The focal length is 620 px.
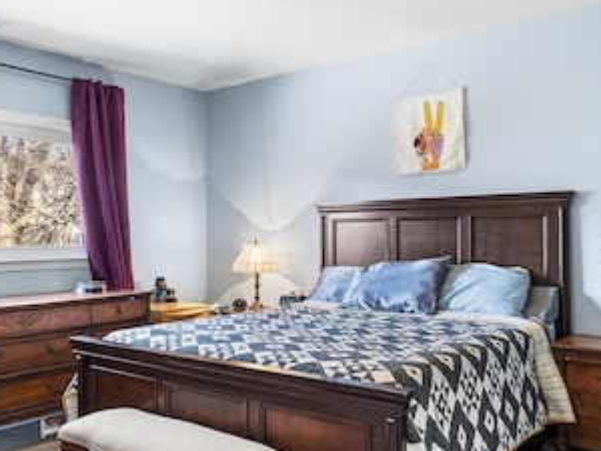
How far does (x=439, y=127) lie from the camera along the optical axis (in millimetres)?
4311

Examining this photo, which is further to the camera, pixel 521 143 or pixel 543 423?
pixel 521 143

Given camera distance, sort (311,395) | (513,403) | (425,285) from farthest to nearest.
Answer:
1. (425,285)
2. (513,403)
3. (311,395)

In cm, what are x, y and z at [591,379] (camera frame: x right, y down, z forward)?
(144, 79, 338)

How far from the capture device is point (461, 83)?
4.26m

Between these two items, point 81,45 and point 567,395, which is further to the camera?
point 81,45

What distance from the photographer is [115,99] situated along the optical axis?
448cm

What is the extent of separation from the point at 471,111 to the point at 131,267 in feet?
8.45

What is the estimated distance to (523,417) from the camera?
10.0 feet

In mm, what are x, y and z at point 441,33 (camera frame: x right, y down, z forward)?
(866, -1219, 4259)

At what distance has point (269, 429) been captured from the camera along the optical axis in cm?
228

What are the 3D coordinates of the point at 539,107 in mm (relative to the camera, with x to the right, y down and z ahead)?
(1378, -687, 4017)

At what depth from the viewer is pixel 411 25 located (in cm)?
405

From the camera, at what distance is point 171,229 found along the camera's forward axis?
5.09 metres

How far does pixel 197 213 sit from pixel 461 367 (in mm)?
3276

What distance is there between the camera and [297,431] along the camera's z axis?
87.2 inches

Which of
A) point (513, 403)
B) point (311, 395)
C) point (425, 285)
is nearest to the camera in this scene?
point (311, 395)

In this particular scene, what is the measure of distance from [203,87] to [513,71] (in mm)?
2467

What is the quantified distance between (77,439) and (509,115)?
3.19m

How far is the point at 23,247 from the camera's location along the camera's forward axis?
3973mm

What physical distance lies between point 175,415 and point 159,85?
324cm

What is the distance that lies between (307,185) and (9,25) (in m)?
2.39

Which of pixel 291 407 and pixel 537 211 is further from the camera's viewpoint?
pixel 537 211
